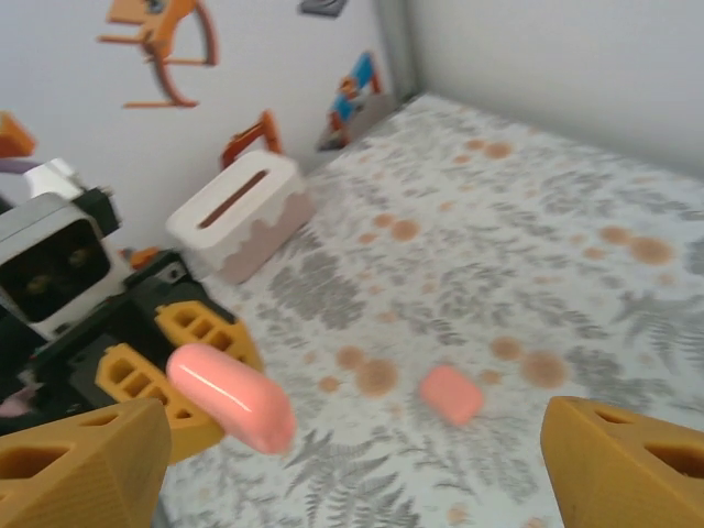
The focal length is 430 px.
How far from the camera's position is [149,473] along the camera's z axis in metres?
0.087

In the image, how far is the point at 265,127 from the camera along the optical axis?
74.8cm

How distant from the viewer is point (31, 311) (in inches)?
7.15

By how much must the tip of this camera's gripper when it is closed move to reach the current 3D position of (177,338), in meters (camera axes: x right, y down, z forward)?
(-0.087, 0.003, 0.119)

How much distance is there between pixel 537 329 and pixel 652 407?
0.121 metres

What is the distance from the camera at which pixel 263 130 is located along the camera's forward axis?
0.748 meters

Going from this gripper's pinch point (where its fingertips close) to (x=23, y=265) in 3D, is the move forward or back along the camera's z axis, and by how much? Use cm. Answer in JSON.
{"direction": "forward", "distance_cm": 7.4}

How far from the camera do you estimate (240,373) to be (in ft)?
0.569

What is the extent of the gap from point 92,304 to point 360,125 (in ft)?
2.412

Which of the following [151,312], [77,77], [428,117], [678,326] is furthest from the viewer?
[428,117]

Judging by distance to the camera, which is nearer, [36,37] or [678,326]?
[678,326]

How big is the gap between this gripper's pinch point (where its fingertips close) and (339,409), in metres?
0.395

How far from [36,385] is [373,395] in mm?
327

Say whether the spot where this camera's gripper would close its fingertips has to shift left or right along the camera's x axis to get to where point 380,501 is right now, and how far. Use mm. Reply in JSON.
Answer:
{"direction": "right", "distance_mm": 24}

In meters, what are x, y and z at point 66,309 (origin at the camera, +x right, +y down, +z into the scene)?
(-0.139, 0.023, 0.207)

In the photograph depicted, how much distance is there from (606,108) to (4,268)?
69.6 cm

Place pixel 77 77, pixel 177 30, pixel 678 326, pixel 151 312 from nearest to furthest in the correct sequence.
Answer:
pixel 151 312 → pixel 678 326 → pixel 77 77 → pixel 177 30

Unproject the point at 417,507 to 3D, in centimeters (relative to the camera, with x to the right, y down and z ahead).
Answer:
(5.8, 22.1, 38.8)

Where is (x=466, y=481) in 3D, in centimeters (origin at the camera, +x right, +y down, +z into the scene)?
(10.3, 19.8, 39.0)

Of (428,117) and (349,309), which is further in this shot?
(428,117)

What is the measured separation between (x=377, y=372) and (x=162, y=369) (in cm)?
28.4

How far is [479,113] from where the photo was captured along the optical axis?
0.737 meters

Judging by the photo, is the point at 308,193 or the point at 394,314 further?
the point at 308,193

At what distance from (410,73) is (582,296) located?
0.585 metres

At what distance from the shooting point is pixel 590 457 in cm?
7.7

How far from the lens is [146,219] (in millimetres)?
693

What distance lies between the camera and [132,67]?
0.580 m
